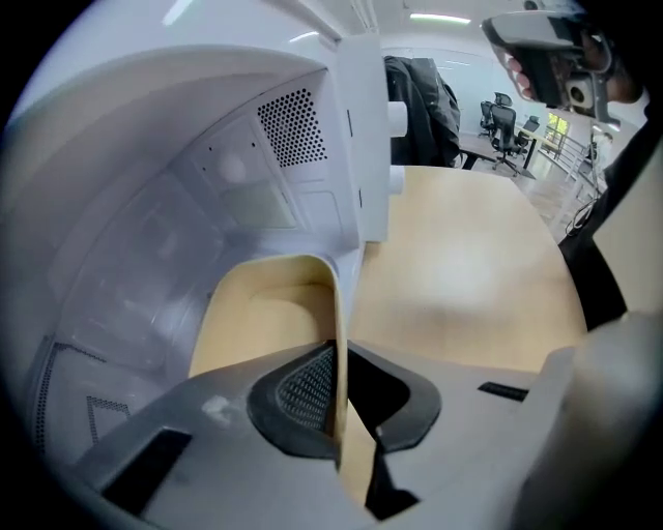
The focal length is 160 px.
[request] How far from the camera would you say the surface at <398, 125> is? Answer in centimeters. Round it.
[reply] 12 centimeters
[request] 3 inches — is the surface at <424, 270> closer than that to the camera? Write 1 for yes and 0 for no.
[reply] 0
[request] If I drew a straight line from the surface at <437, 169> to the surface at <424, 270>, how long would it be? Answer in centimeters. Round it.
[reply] 37 centimeters
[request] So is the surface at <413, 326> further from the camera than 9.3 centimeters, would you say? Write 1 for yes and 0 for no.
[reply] 1
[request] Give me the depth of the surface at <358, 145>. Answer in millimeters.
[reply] 121 millimeters
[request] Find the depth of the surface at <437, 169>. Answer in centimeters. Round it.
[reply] 36 centimeters
